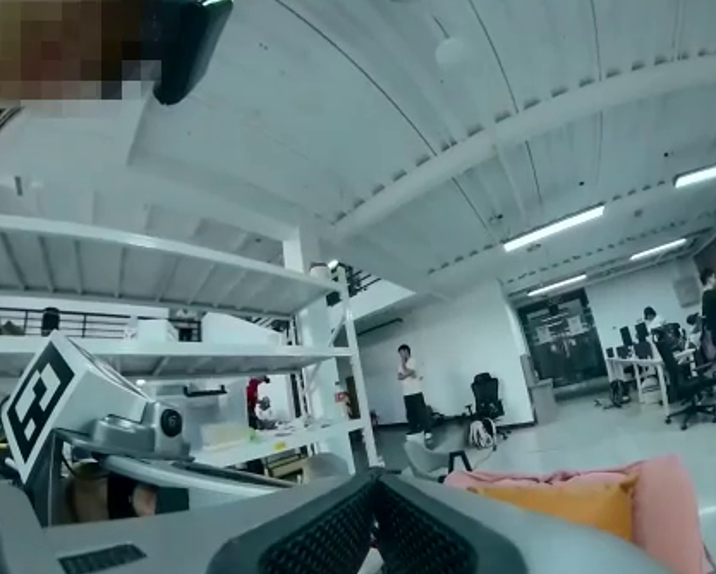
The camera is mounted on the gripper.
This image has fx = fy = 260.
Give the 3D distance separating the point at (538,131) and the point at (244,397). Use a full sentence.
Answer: The estimated distance from the point at (244,397) to the point at (538,131) is 2.53 metres.
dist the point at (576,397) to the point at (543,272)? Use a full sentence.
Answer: The vector from the point at (576,397) to the point at (543,272) has a length of 2.69 metres.
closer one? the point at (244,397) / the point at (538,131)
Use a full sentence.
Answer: Depth-wise, of the point at (244,397) and the point at (538,131), the nearer is the point at (244,397).
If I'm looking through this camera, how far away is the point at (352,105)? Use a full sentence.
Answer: From the viewpoint of this photo, the point at (352,105) is 1.65 metres away.
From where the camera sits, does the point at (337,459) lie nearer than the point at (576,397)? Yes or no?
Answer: Yes
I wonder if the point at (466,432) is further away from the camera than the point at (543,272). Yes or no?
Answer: No
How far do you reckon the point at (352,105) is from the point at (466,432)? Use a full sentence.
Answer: The point at (466,432) lies at a distance from the point at (352,105) of about 4.51 metres.
